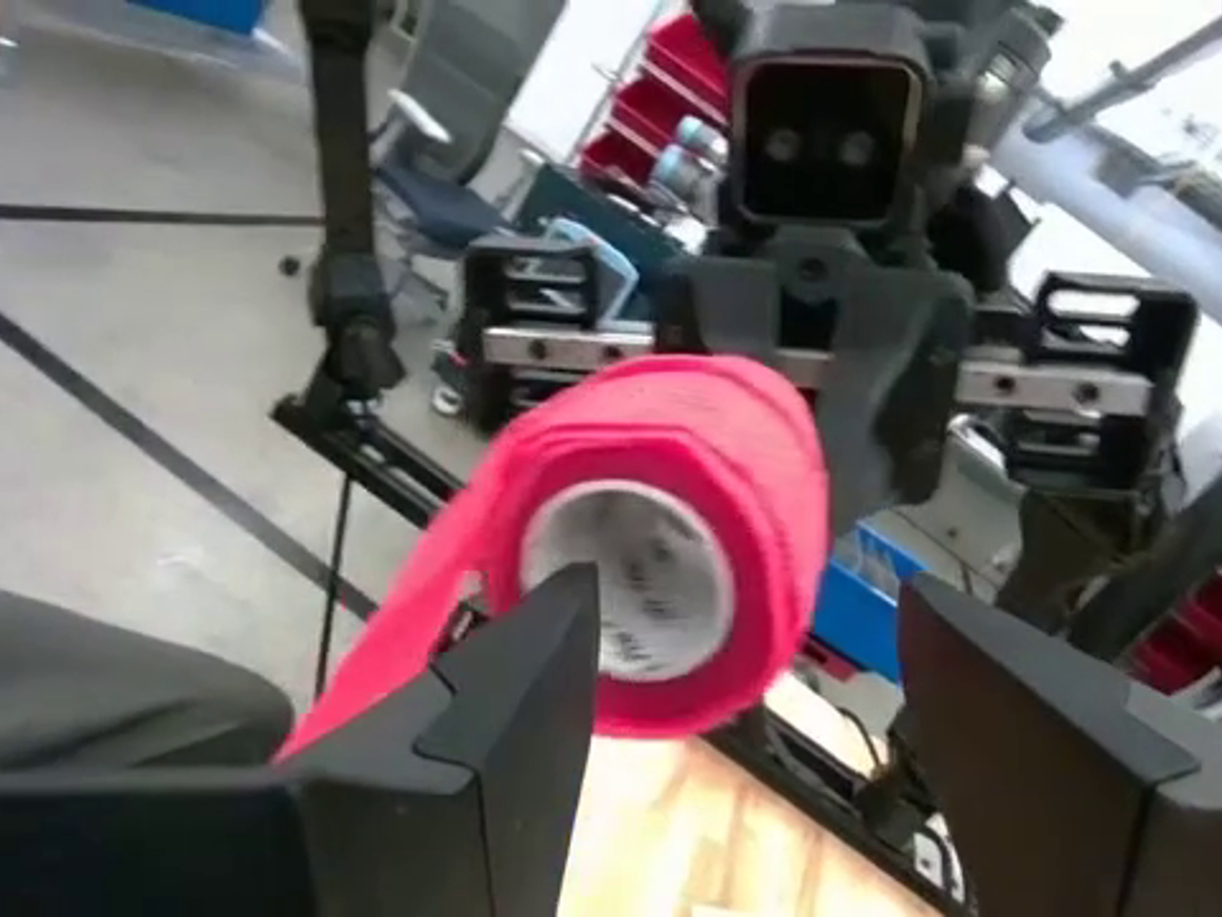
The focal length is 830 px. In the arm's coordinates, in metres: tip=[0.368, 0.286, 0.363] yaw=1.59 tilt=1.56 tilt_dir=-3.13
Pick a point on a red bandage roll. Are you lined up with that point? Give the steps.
Red bandage roll: at (653, 480)
Going straight down, the gripper lands at: (756, 602)
Gap right in the image ≈ -0.020 m
Gap up in the image ≈ 0.002 m
Image right, in the arm's axes = (cos(yaw), sin(yaw)) = (cos(1.59), sin(1.59)) = (-0.019, 1.000)
Image up, in the arm's axes = (-sin(yaw), cos(yaw)) = (-1.000, -0.019)
Move = gap right · image right + gap up · image up = -0.020 · (-0.019, 1.000) + 0.002 · (-1.000, -0.019) = (-0.002, -0.020) m
Target = tip + move = (0.368, 0.286) + (-0.002, -0.020) = (0.366, 0.266) m
Length of the move = √((-0.002)² + (-0.020)²) = 0.02010 m
Lined up (within 0.02 m)? 0.02010 ≥ 0.02, so no
